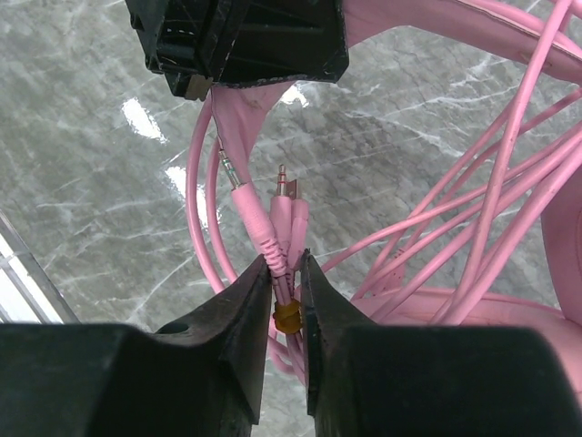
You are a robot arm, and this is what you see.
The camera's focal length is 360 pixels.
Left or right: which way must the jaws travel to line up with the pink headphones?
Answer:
right
